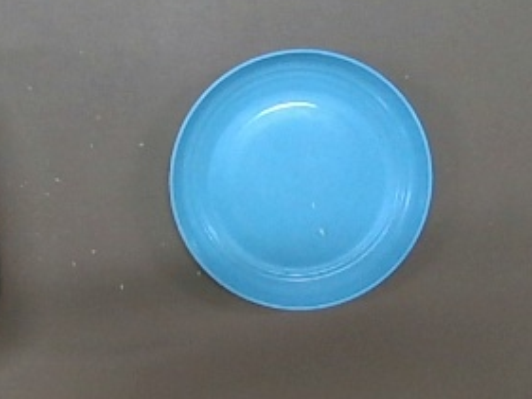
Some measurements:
To pick up the blue plate, how wide is it across (centimeters)?
=> Roughly 19.8cm.
From the camera, how far is the blue plate (centimeters)?
=> Approximately 56.8cm.
